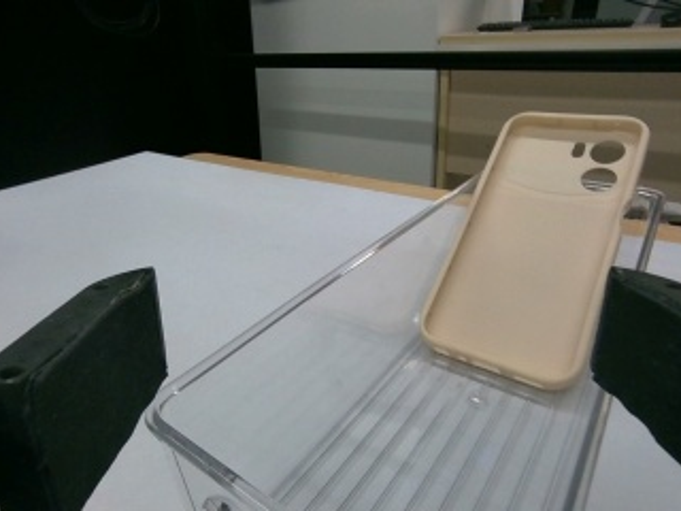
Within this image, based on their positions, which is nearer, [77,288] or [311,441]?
[311,441]

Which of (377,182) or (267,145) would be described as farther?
(267,145)

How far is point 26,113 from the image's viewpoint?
4.074ft

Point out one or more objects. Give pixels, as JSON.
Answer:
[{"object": "clear ribbed plastic tray", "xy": [356, 424]}]

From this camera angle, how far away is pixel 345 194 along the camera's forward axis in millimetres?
485

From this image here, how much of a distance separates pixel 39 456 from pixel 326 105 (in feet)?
5.71

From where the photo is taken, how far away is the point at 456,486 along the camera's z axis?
174mm

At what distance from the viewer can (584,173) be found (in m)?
0.27

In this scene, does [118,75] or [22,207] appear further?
[118,75]

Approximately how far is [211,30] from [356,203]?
1.31 metres

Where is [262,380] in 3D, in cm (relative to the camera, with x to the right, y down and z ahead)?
(-2.8, 4.5, 16.5)

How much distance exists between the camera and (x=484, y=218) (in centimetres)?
27.2

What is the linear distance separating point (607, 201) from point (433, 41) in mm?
1283

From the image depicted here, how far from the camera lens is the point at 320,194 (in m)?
0.49

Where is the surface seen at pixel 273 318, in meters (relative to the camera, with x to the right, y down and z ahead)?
(-0.023, 0.021, 0.157)

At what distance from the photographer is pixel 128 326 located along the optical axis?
3.07 inches

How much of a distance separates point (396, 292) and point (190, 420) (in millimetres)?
119

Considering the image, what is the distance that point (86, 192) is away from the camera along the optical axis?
532mm
